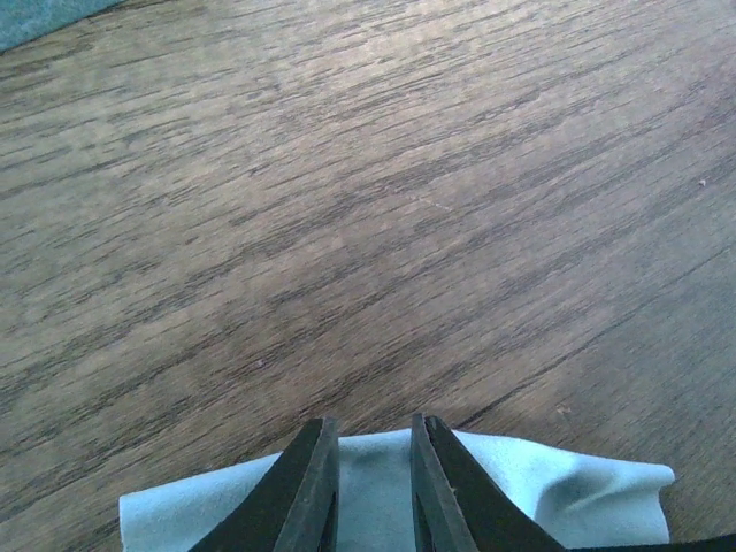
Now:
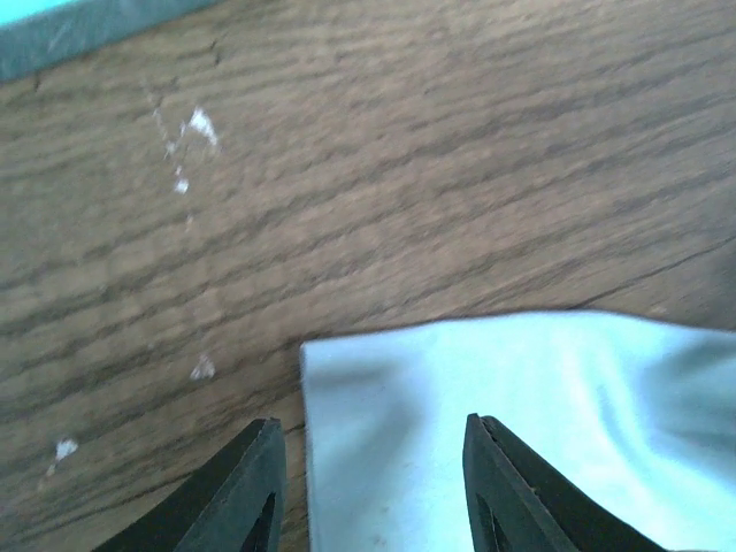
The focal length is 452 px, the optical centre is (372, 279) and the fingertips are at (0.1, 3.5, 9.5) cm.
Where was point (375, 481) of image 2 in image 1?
out of view
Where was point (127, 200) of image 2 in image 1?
out of view
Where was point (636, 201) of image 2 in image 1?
[530, 277]
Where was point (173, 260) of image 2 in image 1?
out of view
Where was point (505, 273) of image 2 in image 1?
[369, 397]
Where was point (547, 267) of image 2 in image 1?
[424, 380]
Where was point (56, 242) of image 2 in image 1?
out of view
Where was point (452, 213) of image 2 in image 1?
[294, 329]
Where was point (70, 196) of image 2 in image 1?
out of view
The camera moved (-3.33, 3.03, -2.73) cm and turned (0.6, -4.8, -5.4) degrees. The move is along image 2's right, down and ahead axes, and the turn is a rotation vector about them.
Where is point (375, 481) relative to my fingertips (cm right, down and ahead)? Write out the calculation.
In image 1: out of view, so can't triangulate
Depth by eye ~ 11.2 cm
Right of the camera = (x - centre x) * depth / focal length = (375 - 372) * 11.2 / 452 = 0.1 cm
Down from the camera = (y - centre y) * depth / focal length = (481 - 279) * 11.2 / 452 = 5.0 cm
From the fingertips = (right, down, depth) - fingertips = (0.1, 5.0, 11.2) - (0.1, 3.5, 9.5) = (0.0, 1.5, 1.7) cm
Is that point where the fingertips would close? no
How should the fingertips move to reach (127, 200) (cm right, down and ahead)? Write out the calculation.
In image 1: out of view, so can't triangulate
Depth by eye ~ 11.3 cm
Right of the camera = (x - centre x) * depth / focal length = (127 - 372) * 11.3 / 452 = -6.1 cm
Down from the camera = (y - centre y) * depth / focal length = (200 - 279) * 11.3 / 452 = -2.0 cm
From the fingertips = (right, down, depth) - fingertips = (-6.1, -2.0, 11.3) - (0.1, 3.5, 9.5) = (-6.2, -5.5, 1.8) cm
Is that point where the fingertips would close? no
